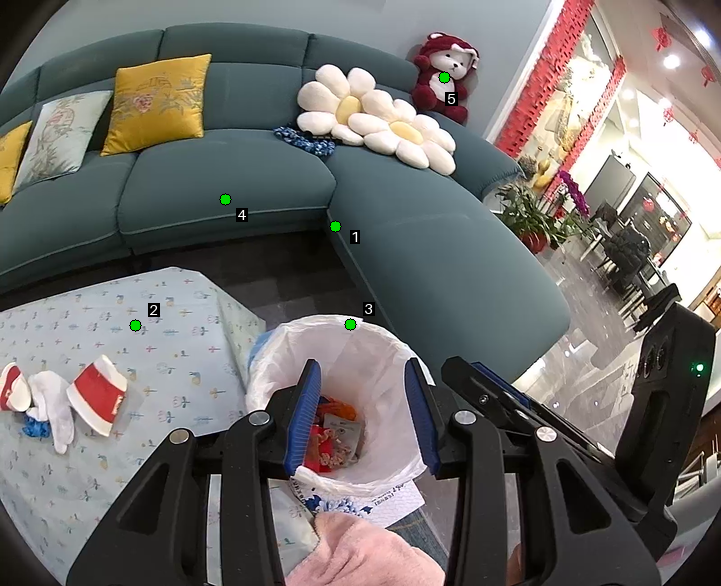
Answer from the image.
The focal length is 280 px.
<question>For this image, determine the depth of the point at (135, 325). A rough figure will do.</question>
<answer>31 cm from the camera.</answer>
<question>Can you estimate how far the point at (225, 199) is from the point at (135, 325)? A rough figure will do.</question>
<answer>Approximately 50 cm.</answer>
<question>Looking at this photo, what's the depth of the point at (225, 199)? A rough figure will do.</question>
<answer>It's about 69 cm away.</answer>
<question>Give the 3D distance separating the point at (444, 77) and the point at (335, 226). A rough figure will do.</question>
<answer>It's about 133 cm.</answer>
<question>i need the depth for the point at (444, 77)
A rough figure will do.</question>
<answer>Somewhere near 127 cm.</answer>
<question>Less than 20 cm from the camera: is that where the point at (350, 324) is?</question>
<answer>No</answer>
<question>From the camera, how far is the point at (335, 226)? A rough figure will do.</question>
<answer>Roughly 85 cm from the viewpoint.</answer>
